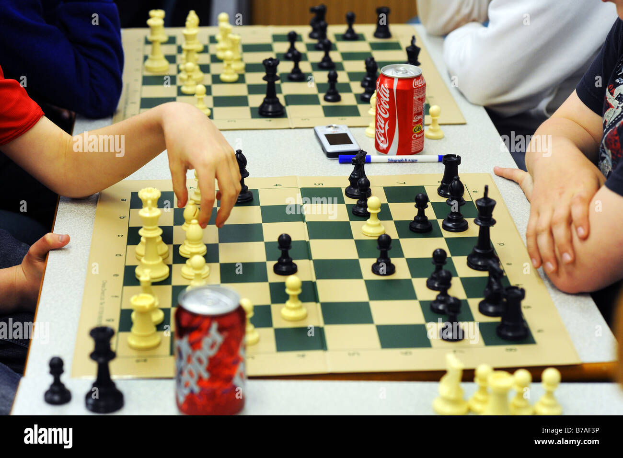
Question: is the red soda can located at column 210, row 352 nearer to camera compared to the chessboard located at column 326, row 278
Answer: yes

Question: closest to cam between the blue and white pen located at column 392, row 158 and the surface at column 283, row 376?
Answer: the surface at column 283, row 376

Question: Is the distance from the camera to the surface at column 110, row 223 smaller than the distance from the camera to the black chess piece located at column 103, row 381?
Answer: no

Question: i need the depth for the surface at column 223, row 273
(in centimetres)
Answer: 121.6 cm

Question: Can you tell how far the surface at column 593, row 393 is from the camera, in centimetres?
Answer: 104.3 cm

